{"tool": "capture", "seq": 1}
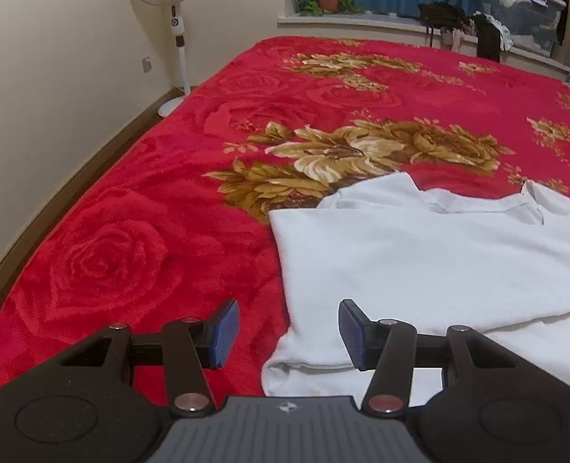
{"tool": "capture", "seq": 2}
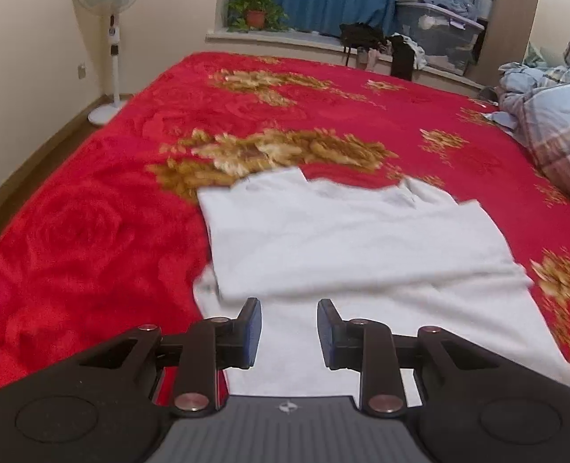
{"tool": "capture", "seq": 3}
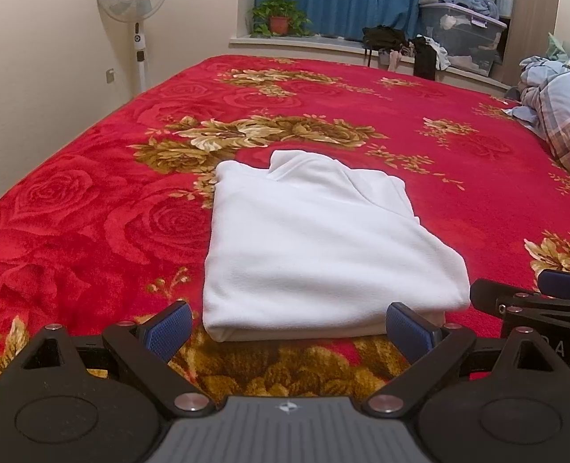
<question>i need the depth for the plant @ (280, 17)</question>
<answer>It's roughly 201.8 cm from the lens.</answer>
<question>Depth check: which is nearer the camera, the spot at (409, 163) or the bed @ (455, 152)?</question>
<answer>I'd say the spot at (409, 163).</answer>
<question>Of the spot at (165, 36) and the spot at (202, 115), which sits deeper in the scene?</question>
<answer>The spot at (165, 36), by depth.</answer>
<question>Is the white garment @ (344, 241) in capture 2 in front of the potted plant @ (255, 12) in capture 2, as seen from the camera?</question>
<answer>yes</answer>
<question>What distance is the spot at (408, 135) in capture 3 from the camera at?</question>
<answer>The depth is 73.5 cm.</answer>
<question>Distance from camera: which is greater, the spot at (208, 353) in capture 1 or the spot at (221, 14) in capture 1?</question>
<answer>I think the spot at (221, 14) in capture 1.</answer>
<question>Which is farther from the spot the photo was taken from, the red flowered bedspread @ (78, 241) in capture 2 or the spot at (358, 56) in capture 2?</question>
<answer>The spot at (358, 56) in capture 2 is further.</answer>
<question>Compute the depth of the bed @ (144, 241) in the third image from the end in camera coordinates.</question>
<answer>The depth is 33.6 cm.</answer>
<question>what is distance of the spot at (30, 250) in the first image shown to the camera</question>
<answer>The camera is 103.1 cm from the spot at (30, 250) in the first image shown.</answer>
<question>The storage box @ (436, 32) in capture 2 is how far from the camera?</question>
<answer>180.2 cm.</answer>
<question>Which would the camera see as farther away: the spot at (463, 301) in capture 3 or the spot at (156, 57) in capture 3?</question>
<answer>The spot at (156, 57) in capture 3.</answer>
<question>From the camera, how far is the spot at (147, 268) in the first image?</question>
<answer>Approximately 30.7 cm.</answer>
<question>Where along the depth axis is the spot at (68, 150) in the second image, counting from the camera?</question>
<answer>Close to 147.0 cm.</answer>
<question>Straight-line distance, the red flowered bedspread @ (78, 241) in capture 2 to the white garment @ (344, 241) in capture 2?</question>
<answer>I'd say 34.9 cm.</answer>
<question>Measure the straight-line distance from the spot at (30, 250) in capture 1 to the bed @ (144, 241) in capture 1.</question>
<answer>It comes to 111.0 cm.</answer>
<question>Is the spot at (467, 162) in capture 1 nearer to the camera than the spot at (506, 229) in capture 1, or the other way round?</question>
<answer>Closer: the spot at (506, 229) in capture 1</answer>
